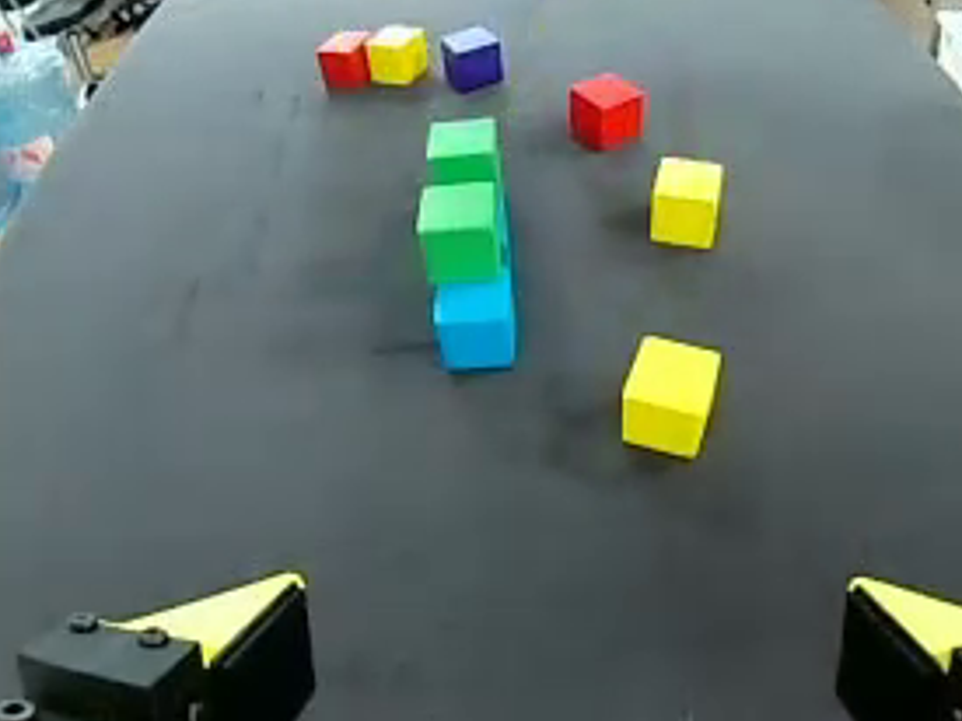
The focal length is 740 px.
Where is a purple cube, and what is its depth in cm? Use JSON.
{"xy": [474, 50], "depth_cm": 44.8}
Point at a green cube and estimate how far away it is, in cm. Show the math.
Location: (456, 225)
Edge pixels: (460, 183), (460, 281)
Size in the image = 281 − 183 = 98 px
Physical size ≈ 4.1 cm
Distance from the camera = focal length × physical size ÷ size in the image = 740 × 4.1 ÷ 98 = 31.0 cm
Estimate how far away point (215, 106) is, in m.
0.48
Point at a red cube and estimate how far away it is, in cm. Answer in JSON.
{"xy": [603, 103], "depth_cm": 39.7}
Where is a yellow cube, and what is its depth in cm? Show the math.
Location: (673, 376)
Edge pixels: (655, 451), (681, 346)
Size in the image = √((681 − 655)² + (451 − 346)²) = 108 px
Physical size ≈ 4.1 cm
Distance from the camera = focal length × physical size ÷ size in the image = 740 × 4.1 ÷ 108 = 28.1 cm
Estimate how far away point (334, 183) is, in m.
0.41
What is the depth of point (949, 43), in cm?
171.1
